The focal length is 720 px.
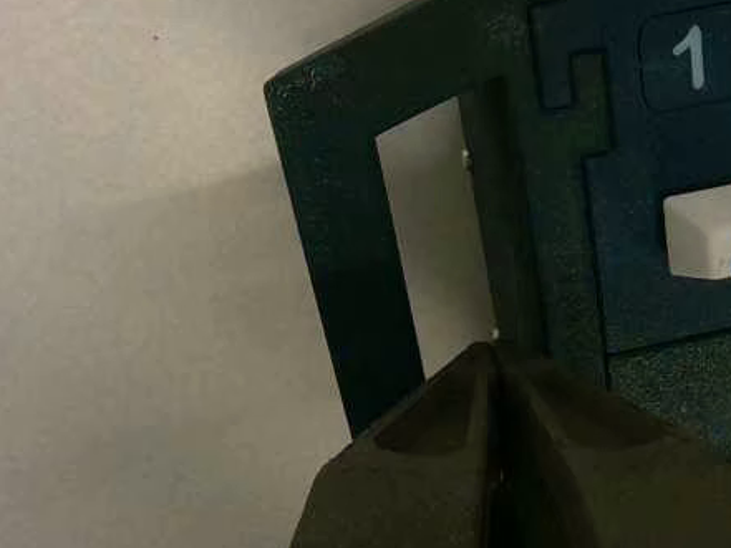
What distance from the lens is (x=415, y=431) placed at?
0.313 ft

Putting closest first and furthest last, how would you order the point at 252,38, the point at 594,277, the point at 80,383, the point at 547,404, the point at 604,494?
the point at 604,494, the point at 547,404, the point at 594,277, the point at 252,38, the point at 80,383

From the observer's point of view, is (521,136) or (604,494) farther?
(521,136)

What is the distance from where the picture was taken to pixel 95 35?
0.194m

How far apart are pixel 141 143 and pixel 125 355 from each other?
65 millimetres

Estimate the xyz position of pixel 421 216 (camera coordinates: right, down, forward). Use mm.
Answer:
(17, -17, 204)

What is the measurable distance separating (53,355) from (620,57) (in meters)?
0.184

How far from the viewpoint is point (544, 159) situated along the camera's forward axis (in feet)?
0.379

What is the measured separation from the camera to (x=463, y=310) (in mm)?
214

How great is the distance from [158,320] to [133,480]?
0.057m

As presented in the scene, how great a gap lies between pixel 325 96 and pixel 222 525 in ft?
0.587

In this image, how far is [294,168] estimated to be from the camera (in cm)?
11.7

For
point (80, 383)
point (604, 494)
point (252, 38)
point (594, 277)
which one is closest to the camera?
point (604, 494)

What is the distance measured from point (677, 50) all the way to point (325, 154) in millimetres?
59

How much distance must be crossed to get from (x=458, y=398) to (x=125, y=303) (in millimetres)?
140

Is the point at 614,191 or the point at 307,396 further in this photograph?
the point at 307,396

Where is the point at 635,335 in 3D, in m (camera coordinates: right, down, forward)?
(0.050, 0.011, 0.128)

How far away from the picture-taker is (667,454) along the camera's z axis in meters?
0.083

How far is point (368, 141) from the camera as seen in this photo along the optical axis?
0.115 meters

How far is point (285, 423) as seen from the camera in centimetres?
23.4

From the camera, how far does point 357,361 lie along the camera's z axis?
5.08 inches

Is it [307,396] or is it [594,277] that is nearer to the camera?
[594,277]

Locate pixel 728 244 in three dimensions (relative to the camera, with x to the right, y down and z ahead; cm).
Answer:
(5.6, -0.5, 10.6)
